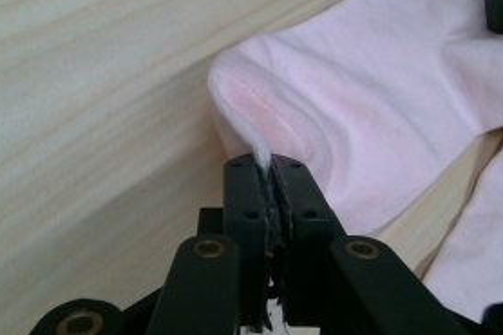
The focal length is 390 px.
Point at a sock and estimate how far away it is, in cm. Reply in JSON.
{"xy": [364, 91], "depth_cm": 14.4}
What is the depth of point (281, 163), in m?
0.101
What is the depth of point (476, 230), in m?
0.158
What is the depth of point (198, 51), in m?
0.136
